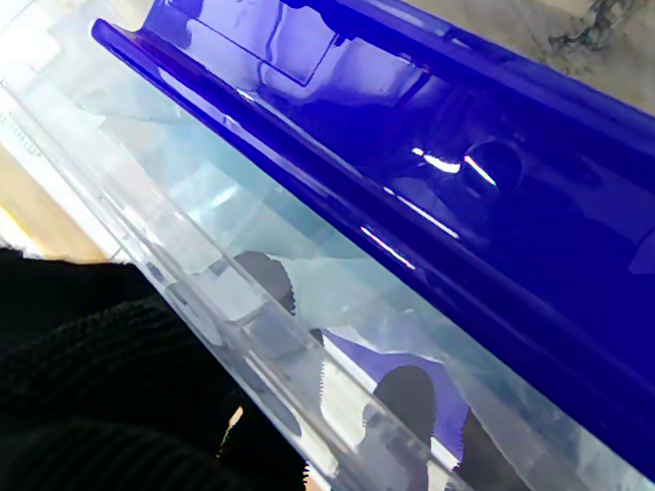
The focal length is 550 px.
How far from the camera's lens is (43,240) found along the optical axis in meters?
0.509

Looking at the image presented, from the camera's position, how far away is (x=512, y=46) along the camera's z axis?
0.092m

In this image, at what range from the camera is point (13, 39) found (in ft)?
1.927

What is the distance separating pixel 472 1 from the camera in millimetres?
92

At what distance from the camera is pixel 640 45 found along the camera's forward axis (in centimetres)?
7.4

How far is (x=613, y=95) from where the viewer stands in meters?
0.082
